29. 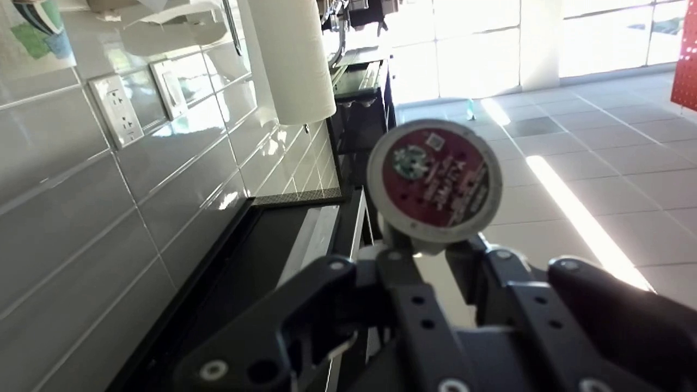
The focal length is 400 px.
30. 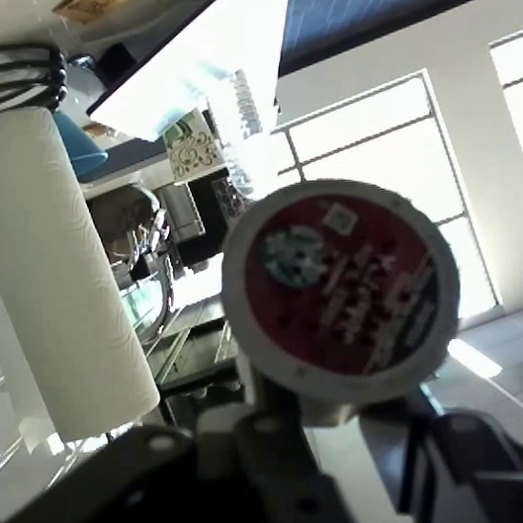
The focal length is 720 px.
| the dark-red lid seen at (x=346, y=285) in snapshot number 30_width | 4.6 centimeters |
